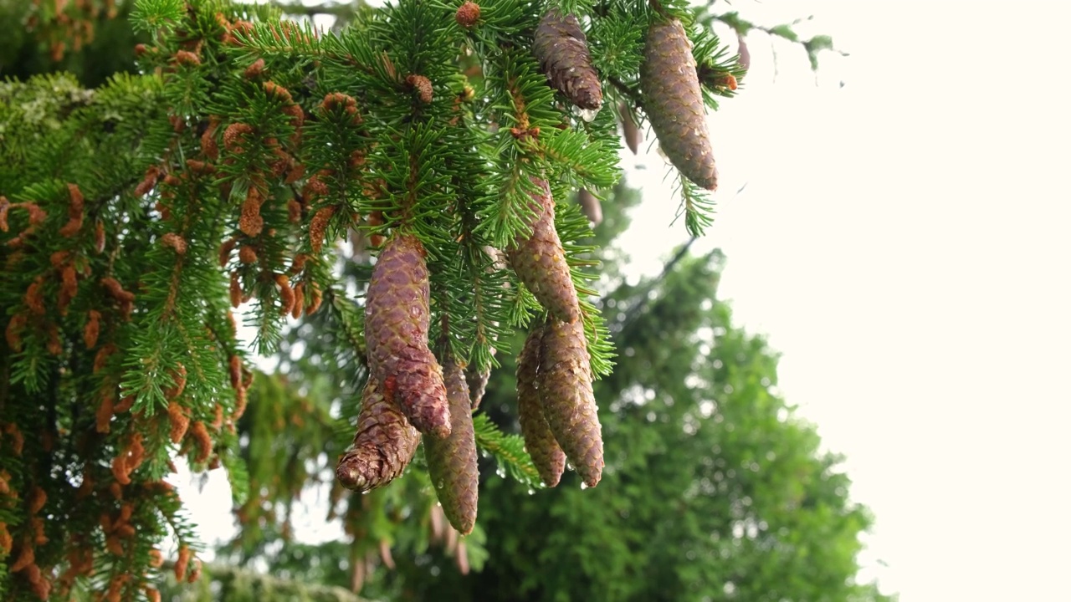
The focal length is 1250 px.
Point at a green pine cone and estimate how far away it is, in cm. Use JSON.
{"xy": [405, 336], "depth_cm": 76.5}
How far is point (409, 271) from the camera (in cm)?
80.3
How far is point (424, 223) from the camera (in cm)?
84.7
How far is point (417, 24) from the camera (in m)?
0.929
